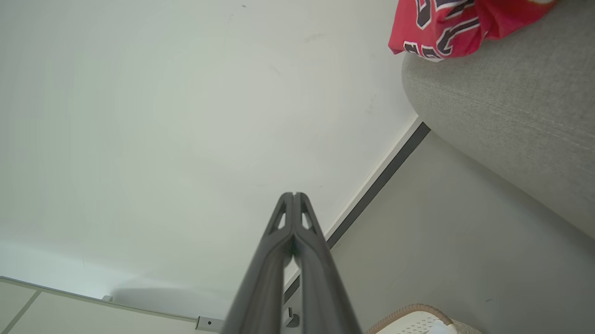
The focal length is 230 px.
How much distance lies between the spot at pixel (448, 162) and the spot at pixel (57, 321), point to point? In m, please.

1.187

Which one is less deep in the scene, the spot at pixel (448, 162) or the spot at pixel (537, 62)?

spot at pixel (537, 62)

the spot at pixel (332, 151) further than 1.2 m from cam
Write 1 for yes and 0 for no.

0

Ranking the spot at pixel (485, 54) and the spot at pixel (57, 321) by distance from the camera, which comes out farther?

spot at pixel (57, 321)

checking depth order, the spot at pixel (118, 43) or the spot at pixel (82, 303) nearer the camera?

spot at pixel (118, 43)

